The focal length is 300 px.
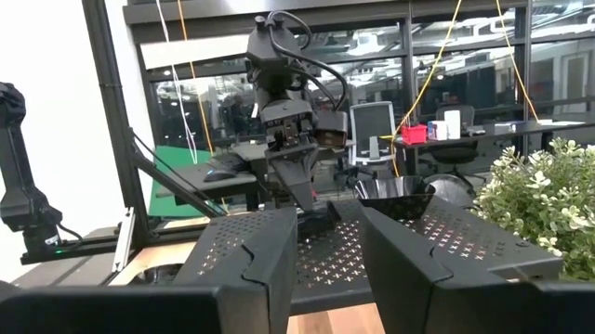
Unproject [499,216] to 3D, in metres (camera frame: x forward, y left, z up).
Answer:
(0.333, -0.217, -0.054)

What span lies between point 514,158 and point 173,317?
0.414 m

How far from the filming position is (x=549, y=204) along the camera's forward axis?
29.5 cm

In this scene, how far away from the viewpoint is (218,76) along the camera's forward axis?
3502 millimetres

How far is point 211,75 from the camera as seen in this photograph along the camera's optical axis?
349.8 cm

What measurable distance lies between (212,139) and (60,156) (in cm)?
151.5

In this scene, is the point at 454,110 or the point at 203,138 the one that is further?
the point at 203,138

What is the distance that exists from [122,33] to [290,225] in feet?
13.666

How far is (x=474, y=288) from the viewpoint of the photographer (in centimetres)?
4.7

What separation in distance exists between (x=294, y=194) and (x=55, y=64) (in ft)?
9.027

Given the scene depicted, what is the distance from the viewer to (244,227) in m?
0.374

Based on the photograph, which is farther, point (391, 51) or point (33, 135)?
point (391, 51)

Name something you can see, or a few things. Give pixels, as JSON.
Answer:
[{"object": "wavy-rimmed bowl-like plate", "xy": [395, 194]}]

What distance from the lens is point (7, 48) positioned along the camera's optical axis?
6.263ft

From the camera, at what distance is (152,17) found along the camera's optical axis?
340.1 centimetres

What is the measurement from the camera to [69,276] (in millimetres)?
650

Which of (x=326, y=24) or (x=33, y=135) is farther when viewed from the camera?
(x=326, y=24)

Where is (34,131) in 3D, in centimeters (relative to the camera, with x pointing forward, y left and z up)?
(210.7, 189.4, 26.2)
